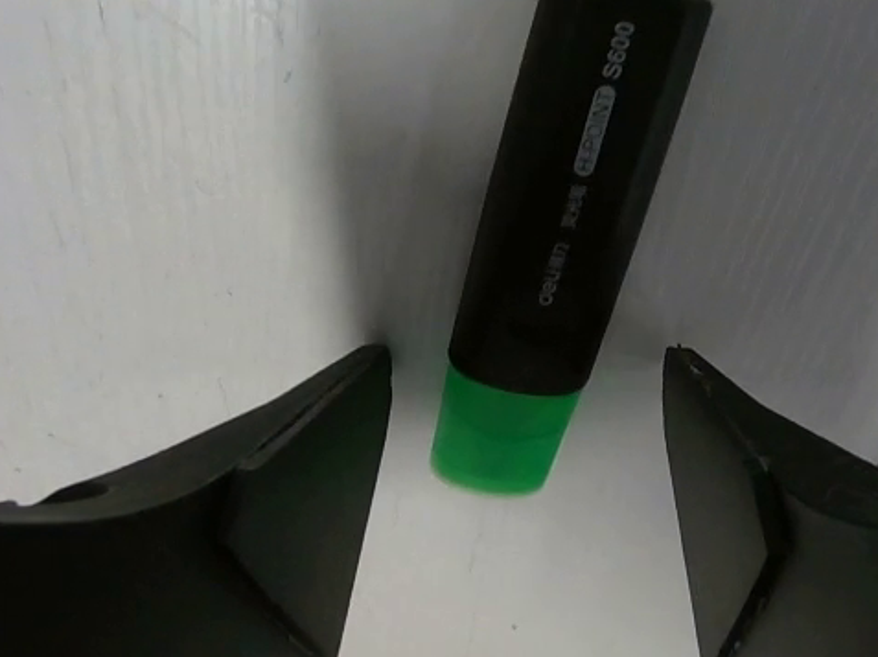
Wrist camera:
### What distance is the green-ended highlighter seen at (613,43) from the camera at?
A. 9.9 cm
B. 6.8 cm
A

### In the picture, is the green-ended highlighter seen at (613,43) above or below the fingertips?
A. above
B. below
A

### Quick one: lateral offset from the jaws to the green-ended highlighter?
1.4 cm to the right

